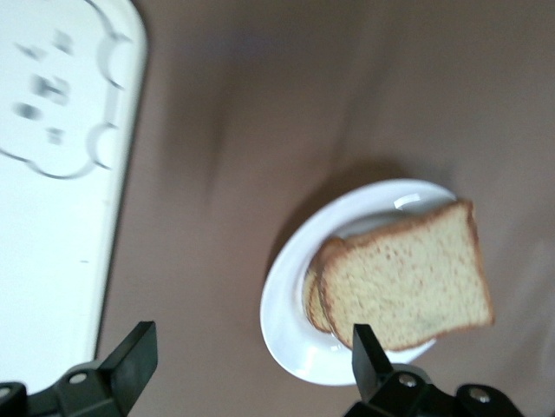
depth of point column 199, row 234 = 0.279 meters.
point column 165, row 273 depth value = 0.285 meters.
the plate @ column 290, row 334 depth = 0.317 meters.
